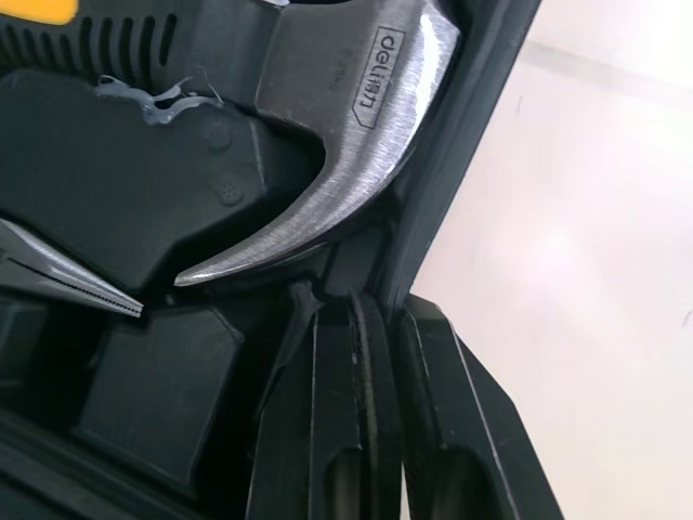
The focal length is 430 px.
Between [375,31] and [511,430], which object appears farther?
[375,31]

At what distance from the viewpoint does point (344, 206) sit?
8.9 cm

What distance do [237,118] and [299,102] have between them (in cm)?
1.5

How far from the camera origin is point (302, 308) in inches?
3.84

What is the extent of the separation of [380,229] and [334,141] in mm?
21

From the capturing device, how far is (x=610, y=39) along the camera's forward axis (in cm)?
13.8

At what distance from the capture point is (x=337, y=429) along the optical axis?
59 mm

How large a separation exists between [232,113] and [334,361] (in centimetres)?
6.0

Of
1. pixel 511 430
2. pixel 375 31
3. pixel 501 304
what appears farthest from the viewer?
pixel 501 304

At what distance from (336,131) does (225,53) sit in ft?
0.108

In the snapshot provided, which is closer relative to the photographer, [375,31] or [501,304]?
[375,31]

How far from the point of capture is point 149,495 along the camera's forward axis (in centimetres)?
8.7

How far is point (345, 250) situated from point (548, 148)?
7.9 centimetres

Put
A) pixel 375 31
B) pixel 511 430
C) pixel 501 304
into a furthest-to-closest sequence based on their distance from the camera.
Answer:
pixel 501 304 → pixel 375 31 → pixel 511 430

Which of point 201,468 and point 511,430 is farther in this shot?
point 201,468

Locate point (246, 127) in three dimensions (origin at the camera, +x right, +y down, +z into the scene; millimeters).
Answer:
(-22, -30, 94)

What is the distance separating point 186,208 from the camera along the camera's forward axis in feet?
0.317

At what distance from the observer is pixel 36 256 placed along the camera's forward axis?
10.2 cm

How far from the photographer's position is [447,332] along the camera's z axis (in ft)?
0.255

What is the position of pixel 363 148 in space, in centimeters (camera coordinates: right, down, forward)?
(0.4, -2.3, 8.5)

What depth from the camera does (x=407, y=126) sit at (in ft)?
0.267

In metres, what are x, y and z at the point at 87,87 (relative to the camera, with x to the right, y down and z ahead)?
(-0.063, -0.043, 0.102)
